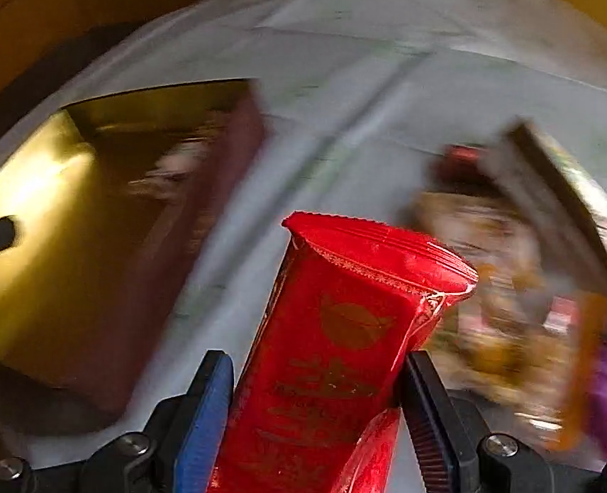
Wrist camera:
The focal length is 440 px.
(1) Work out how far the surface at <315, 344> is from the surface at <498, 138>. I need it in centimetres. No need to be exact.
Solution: Around 21 cm.
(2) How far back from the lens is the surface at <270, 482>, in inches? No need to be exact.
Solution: Around 4 in.
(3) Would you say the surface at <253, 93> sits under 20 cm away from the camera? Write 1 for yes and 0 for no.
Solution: 0
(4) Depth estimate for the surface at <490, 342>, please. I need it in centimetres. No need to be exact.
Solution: Around 19 cm.
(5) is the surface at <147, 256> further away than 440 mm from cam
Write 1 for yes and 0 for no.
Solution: 0
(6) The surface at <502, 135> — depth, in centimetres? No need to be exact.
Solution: Around 26 cm.
